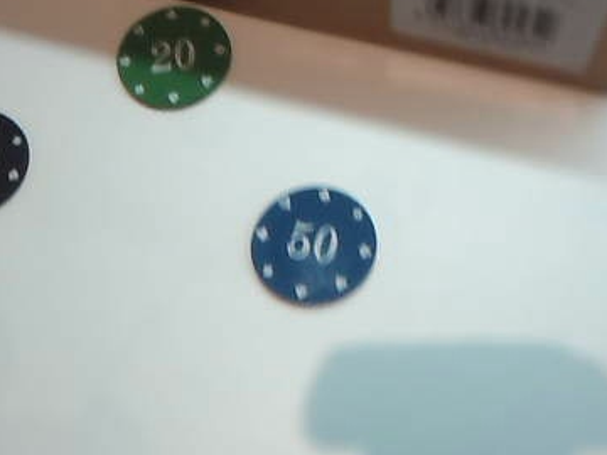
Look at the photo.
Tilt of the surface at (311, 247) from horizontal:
1°
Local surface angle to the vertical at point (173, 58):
89°
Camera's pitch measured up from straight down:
20°
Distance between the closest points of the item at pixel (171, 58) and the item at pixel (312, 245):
0.045 meters
